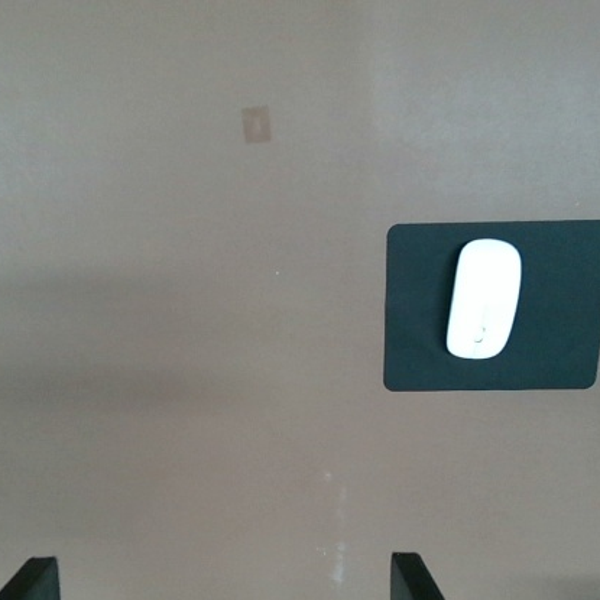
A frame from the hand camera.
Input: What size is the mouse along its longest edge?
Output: It's about 11.2 cm long.
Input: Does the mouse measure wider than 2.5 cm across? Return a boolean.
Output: true
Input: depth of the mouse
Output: The depth is 51.0 cm.
